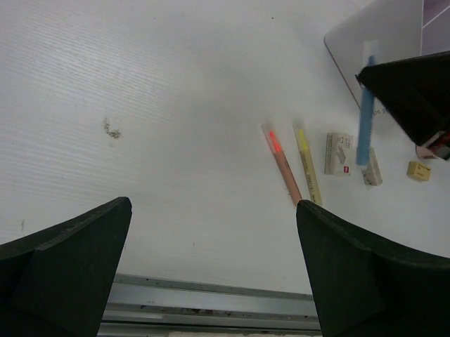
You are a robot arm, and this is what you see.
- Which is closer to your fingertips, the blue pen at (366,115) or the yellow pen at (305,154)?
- the blue pen
